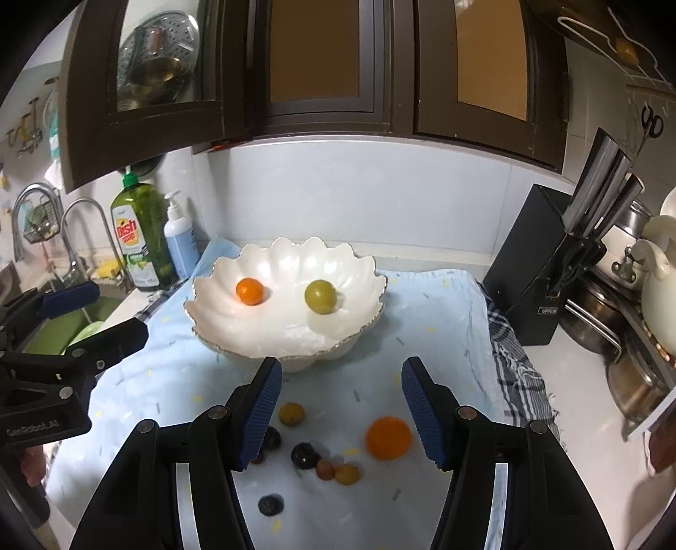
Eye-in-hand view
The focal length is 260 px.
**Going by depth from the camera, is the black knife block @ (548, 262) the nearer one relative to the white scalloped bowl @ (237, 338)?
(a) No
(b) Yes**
b

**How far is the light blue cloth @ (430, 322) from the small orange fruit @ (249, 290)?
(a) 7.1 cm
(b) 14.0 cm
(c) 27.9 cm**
c

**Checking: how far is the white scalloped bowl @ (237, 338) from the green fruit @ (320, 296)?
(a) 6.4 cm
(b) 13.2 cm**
b

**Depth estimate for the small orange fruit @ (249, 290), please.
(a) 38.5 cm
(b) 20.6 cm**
a

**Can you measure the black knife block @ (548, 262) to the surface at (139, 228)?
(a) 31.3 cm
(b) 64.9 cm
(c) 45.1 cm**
b

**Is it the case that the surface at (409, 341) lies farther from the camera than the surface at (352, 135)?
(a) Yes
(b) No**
b

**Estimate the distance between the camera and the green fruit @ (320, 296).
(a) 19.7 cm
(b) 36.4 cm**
b

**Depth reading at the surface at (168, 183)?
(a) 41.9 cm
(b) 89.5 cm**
a

